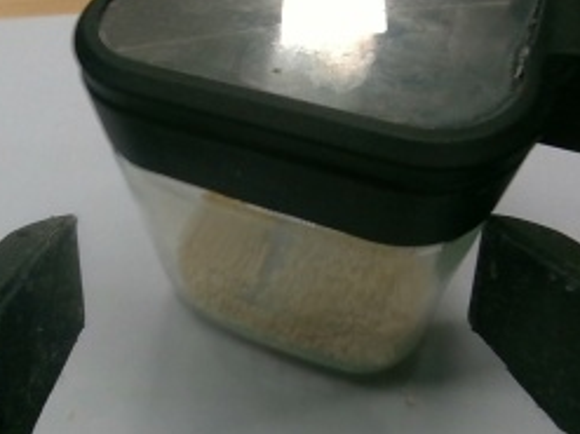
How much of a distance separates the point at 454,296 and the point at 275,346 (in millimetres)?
52

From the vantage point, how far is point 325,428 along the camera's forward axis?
12.7cm

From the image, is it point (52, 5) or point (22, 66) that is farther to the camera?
point (52, 5)

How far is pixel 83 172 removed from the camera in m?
0.176

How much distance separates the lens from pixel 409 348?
0.435 feet

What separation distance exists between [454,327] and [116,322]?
3.71 inches

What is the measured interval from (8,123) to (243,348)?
0.439 ft

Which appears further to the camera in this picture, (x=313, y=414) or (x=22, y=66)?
(x=22, y=66)

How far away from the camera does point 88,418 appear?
128 millimetres

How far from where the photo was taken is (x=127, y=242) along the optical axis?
0.521 ft

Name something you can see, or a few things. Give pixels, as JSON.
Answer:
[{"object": "clear container", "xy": [304, 277]}, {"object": "dark lid", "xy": [315, 34]}]

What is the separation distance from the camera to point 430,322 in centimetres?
14.3

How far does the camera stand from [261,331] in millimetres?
130

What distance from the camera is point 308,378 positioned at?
0.135m

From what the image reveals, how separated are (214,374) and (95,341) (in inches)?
1.43

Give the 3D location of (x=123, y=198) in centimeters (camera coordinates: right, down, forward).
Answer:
(-5.7, -0.6, 16.9)

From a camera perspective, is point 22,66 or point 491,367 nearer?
point 491,367

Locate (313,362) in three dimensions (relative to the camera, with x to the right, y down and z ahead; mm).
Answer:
(6, 38, 136)
